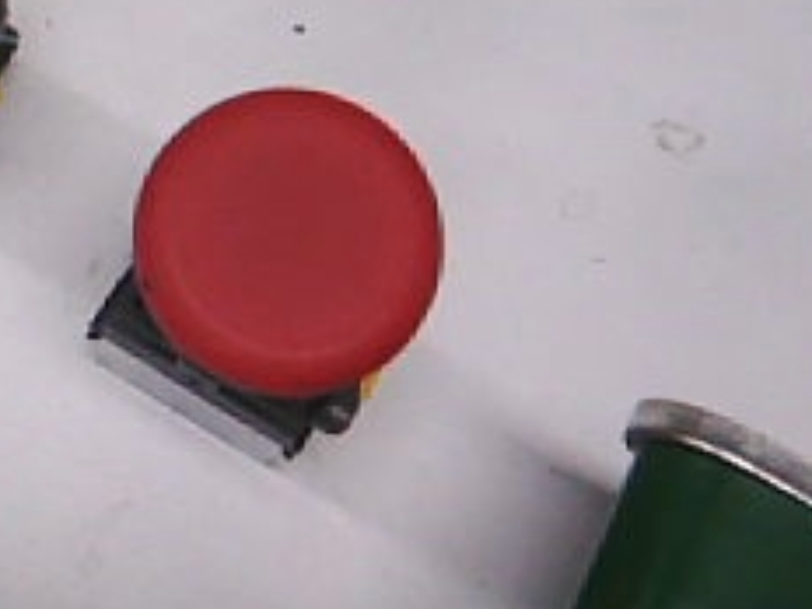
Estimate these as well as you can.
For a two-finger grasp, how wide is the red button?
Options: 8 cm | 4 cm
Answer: 4 cm
